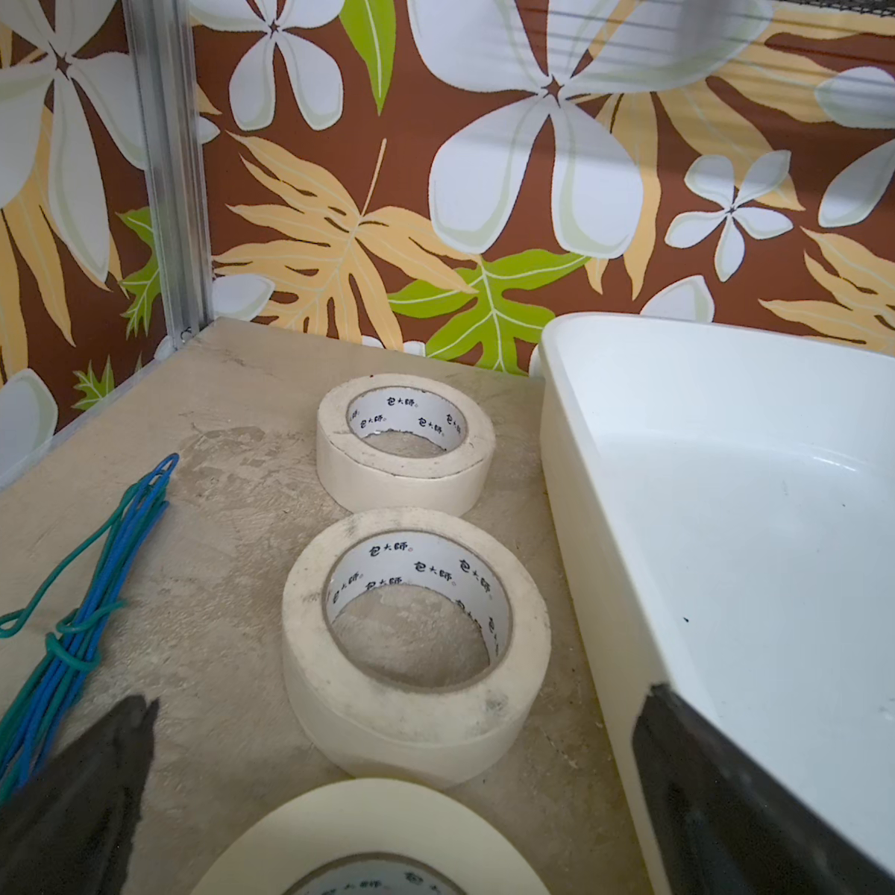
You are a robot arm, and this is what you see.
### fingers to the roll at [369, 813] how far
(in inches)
3.2 in

